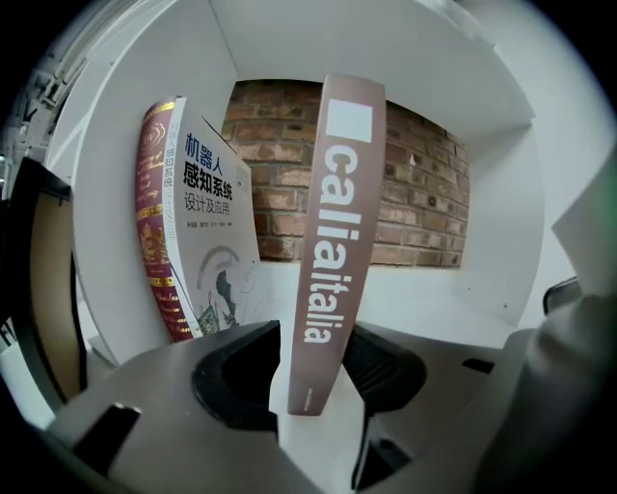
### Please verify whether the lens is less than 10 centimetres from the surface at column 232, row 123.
no

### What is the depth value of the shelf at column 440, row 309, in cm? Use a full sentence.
Along the camera's viewing axis, the shelf at column 440, row 309 is 29.1 centimetres out.

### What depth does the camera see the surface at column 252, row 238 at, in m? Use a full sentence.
Looking through the camera, the surface at column 252, row 238 is about 0.246 metres away.

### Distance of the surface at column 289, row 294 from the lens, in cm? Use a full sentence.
The range from the camera to the surface at column 289, row 294 is 29.1 centimetres.

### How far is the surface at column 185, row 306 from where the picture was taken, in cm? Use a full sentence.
Measured from the camera, the surface at column 185, row 306 is 8.7 centimetres away.

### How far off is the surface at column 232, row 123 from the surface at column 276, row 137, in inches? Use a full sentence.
distance from the surface at column 276, row 137 to the surface at column 232, row 123 is roughly 5.1 inches

